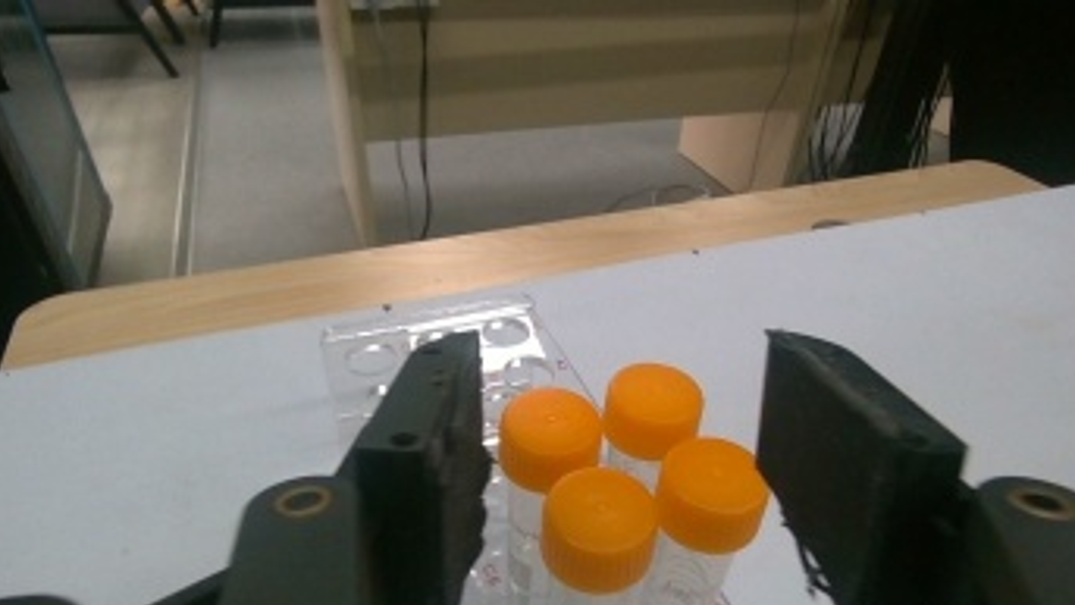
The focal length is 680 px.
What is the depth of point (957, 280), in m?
0.43
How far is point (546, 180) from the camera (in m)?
2.13
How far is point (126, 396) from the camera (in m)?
0.31
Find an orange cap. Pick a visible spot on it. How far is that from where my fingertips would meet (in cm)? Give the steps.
Where the fingertips would meet: pixel (614, 388), depth ≈ 11.2 cm
Orange cap: pixel (597, 518), depth ≈ 11.9 cm
Ahead = object depth − fingertip depth = 11.9 − 11.2 = 0.7 cm
Right of the fingertips ≈ -0.2 cm
Down from the fingertips ≈ 2.3 cm
Total distance = √(ahead² + right² + down²) = √(0.7² + (-0.2)² + 2.3²) = 2.4 cm
